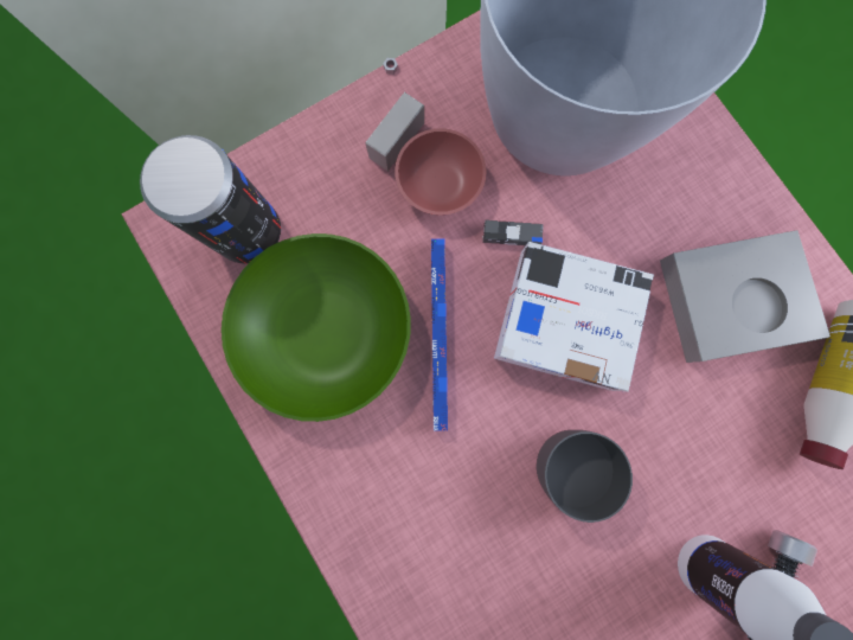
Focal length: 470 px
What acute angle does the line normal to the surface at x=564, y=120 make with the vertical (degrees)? 86°
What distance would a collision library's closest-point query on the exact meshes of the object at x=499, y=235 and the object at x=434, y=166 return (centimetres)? 2.1 cm
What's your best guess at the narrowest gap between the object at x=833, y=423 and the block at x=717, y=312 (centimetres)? 0.4 cm
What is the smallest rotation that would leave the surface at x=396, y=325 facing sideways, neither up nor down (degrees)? 41°
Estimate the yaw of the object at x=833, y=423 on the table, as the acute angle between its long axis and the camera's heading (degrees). 25°
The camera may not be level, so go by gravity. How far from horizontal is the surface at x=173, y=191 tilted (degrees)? 0°
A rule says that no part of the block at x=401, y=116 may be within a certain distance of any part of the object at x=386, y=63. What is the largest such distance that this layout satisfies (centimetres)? 4.1 cm
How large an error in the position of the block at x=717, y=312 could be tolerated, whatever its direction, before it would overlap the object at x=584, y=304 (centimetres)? 2.8 cm
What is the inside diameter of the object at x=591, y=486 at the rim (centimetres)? 6.8 cm
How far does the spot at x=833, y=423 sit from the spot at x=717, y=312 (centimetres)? 12.6 cm
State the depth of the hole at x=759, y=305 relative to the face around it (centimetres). 0.7 cm
